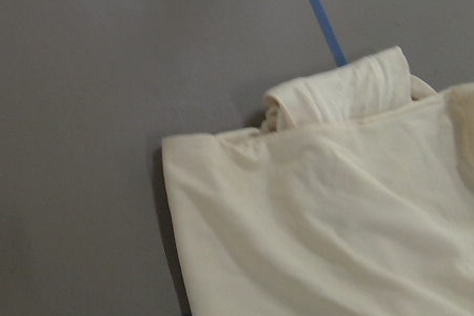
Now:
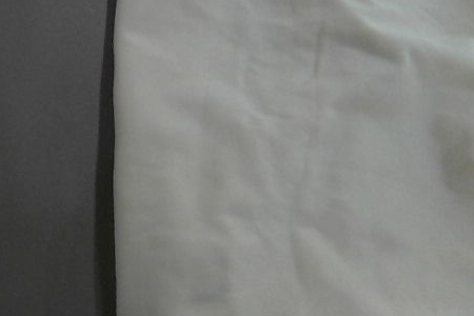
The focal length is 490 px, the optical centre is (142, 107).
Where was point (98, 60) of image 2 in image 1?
out of view
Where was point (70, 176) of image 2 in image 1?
out of view
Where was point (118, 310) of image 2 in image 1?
out of view
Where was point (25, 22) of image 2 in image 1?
out of view
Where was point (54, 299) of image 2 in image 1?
out of view
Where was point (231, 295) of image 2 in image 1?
out of view
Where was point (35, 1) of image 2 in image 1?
out of view
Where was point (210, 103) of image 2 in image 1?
out of view
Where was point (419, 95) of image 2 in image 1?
out of view
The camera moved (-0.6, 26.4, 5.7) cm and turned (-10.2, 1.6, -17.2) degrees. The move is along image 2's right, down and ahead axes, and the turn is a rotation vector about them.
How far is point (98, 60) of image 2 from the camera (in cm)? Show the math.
Same point in image 1: out of view, so can't triangulate
Depth by eye ≈ 18.5 cm
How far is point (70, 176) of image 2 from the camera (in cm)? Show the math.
Same point in image 1: out of view, so can't triangulate
Depth by eye ≈ 17.3 cm
